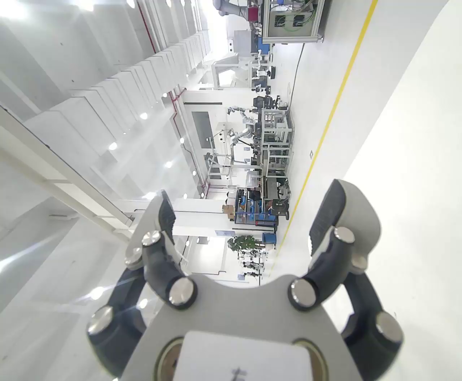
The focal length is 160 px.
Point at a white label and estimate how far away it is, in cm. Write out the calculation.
Pixel: (209, 356)
Edges: (179, 356), (309, 356)
Apparent span = 309 − 179 = 130 px
Physical span ≈ 3.6 cm
Depth = focal length × physical span / apparent span = 160 × 3.6 / 130 = 4.4 cm
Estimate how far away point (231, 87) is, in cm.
624.3
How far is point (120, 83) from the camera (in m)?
3.391
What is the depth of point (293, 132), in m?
4.008
